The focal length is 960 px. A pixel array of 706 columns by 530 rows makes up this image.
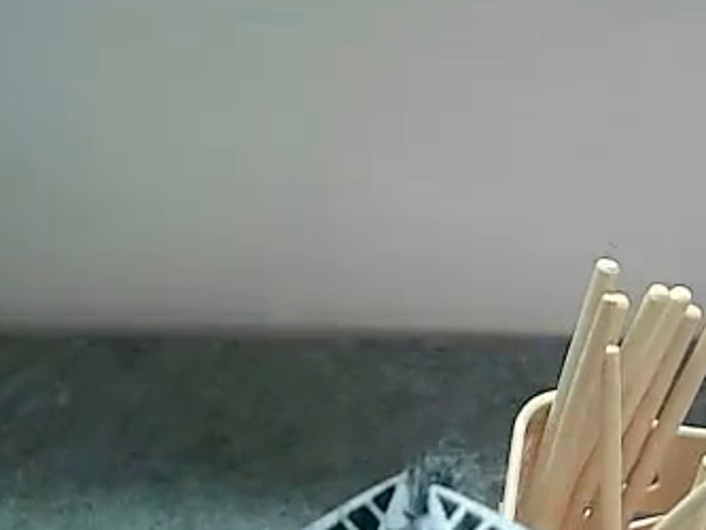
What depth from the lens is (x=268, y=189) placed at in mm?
403

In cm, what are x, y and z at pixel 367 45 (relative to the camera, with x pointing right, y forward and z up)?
(0.6, 35.6, 7.9)

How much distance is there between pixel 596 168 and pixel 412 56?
96 millimetres

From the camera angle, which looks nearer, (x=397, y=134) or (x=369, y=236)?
(x=397, y=134)

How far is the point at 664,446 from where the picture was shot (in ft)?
0.794

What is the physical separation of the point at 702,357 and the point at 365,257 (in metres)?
0.221

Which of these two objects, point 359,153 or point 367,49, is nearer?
point 367,49

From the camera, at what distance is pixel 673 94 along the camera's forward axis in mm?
371

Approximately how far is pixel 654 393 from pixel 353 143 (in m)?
0.191

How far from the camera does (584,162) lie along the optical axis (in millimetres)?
396

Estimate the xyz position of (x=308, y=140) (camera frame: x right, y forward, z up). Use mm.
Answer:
(-17, 386, 48)

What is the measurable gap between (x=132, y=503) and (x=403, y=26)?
21.5cm

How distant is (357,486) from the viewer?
0.405 metres

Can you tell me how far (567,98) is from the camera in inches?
14.68

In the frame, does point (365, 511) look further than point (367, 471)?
No

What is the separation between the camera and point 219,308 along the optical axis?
0.454 meters

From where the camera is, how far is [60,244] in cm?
42.3

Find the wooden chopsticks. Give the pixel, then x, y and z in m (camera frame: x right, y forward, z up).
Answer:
(611, 416), at (0.062, 0.224, -0.036)

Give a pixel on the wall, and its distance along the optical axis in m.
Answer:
(431, 51), 0.357 m
